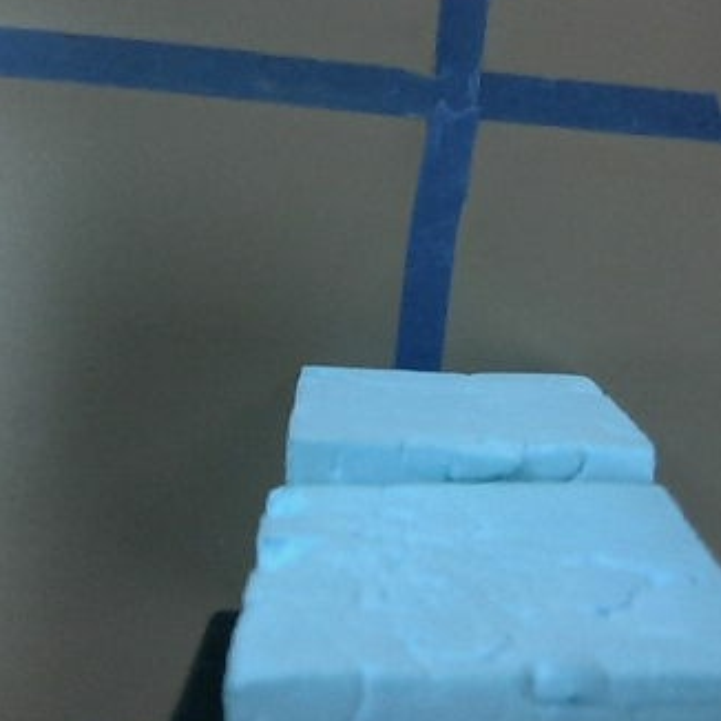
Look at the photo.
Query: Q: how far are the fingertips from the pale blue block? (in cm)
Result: I'd put it at 5.1 centimeters.
